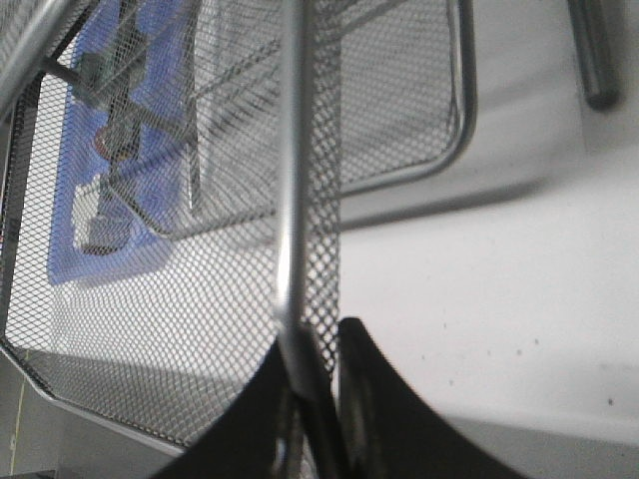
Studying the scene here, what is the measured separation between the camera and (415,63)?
0.23 metres

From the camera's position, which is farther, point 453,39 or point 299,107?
point 453,39

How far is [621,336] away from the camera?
0.16 meters

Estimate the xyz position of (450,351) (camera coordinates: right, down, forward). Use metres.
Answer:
(0.054, 0.050, 0.199)

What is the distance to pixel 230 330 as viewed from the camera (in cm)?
26.8

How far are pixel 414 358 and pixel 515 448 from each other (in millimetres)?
50

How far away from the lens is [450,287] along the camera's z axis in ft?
0.66

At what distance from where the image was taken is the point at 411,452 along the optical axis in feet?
0.21

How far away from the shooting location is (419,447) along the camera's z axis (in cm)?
6.5

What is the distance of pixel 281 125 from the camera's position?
9.4 centimetres

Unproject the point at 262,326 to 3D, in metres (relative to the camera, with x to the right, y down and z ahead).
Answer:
(-0.028, 0.052, 0.258)

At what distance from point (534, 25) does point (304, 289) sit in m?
0.16

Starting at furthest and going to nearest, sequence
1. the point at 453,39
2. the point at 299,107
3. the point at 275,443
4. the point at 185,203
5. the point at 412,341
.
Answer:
the point at 185,203 → the point at 412,341 → the point at 453,39 → the point at 299,107 → the point at 275,443

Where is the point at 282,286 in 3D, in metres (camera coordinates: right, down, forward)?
(-0.006, 0.011, 0.088)

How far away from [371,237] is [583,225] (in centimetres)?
9.4

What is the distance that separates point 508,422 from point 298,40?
0.15m

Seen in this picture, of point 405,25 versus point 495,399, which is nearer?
point 495,399

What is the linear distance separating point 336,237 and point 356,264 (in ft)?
0.13

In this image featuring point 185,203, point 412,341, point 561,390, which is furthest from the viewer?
point 185,203

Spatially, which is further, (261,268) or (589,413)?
(261,268)

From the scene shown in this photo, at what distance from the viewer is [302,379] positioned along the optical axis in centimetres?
8.4

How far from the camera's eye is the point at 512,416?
179 millimetres

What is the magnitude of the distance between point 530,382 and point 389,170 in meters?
0.09
